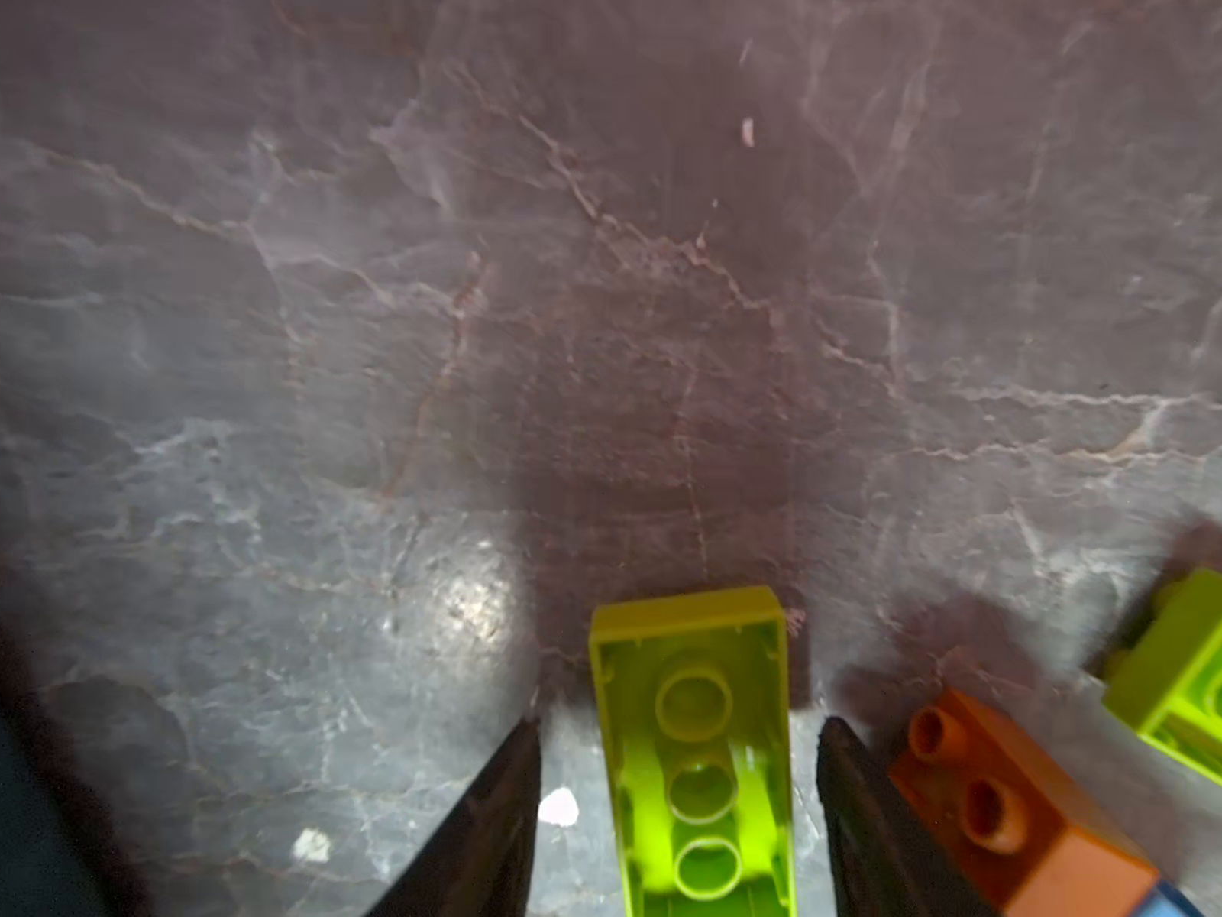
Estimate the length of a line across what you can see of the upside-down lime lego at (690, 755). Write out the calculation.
Physical size: about 3.2 cm
Edge pixels: (605, 760), (789, 751)
Size in the image = sqrt((789 - 605)^2 + (760 - 751)^2) = 184 px
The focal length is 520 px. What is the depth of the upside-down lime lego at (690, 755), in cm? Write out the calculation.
Depth = focal length * physical size / size in the image = 520 * 3.2 / 184 = 9.0 cm
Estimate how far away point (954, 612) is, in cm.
10.2
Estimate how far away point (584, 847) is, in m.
0.11
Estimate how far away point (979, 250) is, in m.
0.09
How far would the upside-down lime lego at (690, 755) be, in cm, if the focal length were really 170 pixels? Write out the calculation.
Depth = focal length * physical size / size in the image = 170 * 3.2 / 184 = 3.0 cm
